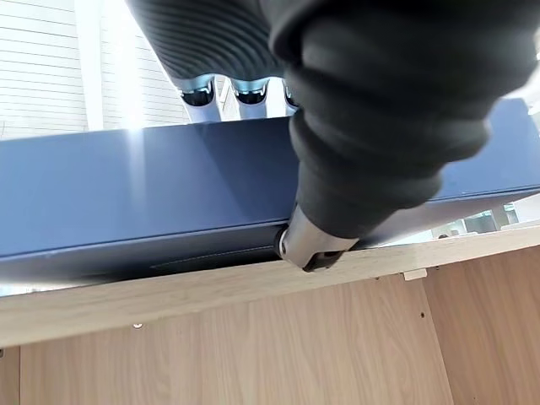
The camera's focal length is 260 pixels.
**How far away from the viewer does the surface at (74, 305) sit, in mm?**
122 mm

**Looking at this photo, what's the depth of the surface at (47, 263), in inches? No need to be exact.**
4 in

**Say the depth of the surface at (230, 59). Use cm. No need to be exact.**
9 cm

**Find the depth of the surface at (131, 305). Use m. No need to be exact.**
0.13 m

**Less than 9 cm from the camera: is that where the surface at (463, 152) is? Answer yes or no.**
Yes

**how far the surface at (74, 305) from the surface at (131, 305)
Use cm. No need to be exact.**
2 cm

